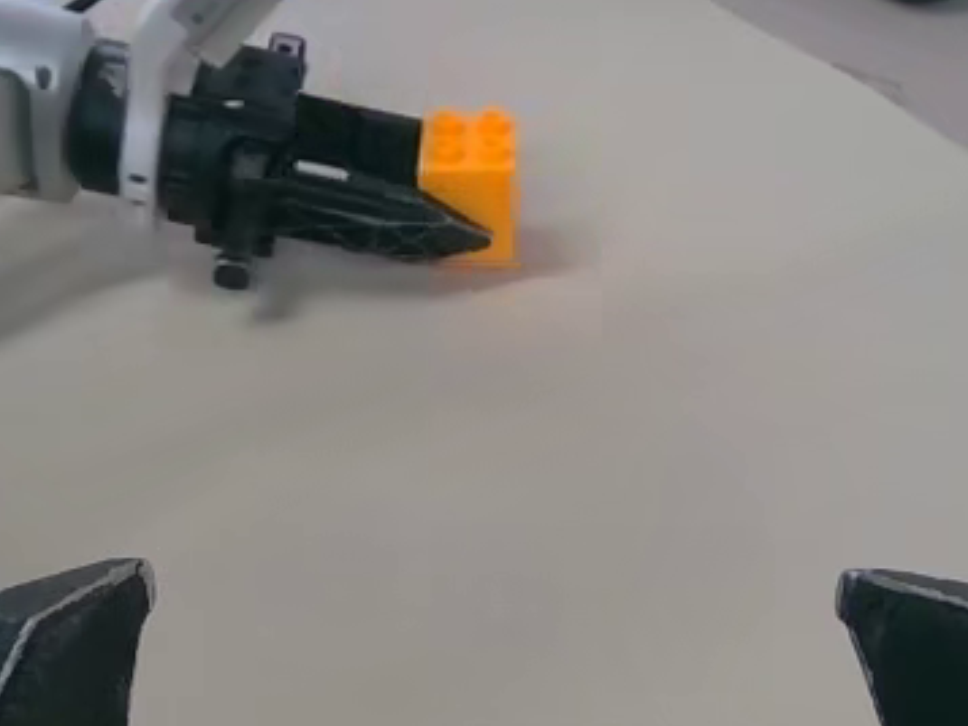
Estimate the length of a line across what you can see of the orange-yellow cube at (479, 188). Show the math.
True span ≈ 3.2 cm
Edges: (418, 188), (516, 188)
Span in pixels = 516 − 418 = 98 px
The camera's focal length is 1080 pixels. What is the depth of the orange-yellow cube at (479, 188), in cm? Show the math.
Depth = focal length × true span / span in pixels = 1080 × 3.2 / 98 = 35.3 cm
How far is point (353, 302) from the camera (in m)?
0.361
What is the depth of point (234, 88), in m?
0.345
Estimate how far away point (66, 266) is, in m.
0.383
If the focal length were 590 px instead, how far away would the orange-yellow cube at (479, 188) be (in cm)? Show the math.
Depth = focal length × true span / span in pixels = 590 × 3.2 / 98 = 19.3 cm
